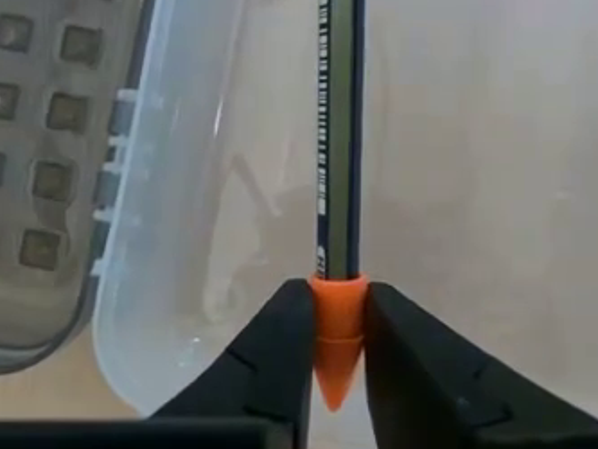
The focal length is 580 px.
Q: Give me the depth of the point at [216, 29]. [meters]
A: 0.137 m
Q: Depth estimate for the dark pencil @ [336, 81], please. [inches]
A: 3.8 in
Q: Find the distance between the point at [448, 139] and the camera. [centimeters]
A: 13.6 cm
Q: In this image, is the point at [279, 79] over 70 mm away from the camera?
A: yep
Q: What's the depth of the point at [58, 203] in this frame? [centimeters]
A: 13.6 cm
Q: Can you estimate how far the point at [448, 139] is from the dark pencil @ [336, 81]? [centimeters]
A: 4.9 cm
